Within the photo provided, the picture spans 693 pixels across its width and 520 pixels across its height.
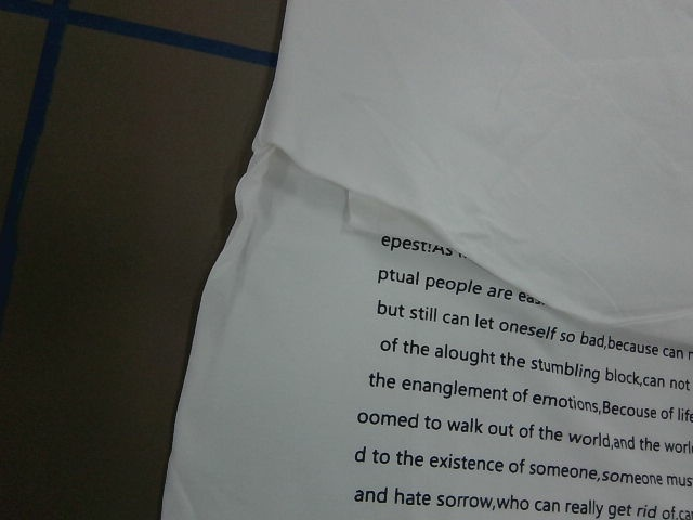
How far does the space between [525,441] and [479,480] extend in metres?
0.042

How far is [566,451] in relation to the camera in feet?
1.104

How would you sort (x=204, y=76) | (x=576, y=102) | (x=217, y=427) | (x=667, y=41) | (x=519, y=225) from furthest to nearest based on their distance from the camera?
(x=667, y=41) → (x=576, y=102) → (x=519, y=225) → (x=204, y=76) → (x=217, y=427)

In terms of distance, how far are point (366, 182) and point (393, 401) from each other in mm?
140

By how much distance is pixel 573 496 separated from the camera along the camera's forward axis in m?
0.331

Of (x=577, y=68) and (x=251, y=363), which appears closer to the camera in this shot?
(x=251, y=363)

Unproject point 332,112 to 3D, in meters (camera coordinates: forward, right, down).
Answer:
(0.332, -0.009, -0.099)

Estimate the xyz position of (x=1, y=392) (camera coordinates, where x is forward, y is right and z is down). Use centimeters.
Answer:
(26.6, -18.3, 6.9)

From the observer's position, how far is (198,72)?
0.316 m

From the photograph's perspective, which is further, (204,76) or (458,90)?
(458,90)

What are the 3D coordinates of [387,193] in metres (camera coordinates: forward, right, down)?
(0.332, 0.026, -0.046)

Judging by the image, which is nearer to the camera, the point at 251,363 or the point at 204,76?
the point at 251,363

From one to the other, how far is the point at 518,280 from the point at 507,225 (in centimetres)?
3.8

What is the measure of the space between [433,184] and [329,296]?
0.105 meters

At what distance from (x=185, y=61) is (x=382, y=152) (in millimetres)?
137

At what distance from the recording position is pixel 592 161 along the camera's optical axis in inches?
14.87

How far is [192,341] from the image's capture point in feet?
0.958

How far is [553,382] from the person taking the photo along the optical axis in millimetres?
344

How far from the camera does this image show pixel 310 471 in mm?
295

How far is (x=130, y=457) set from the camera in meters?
0.276

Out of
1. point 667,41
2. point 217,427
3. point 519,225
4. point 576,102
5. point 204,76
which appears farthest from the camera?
point 667,41

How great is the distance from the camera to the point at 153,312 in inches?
11.41

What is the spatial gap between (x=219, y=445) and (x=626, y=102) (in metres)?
0.386
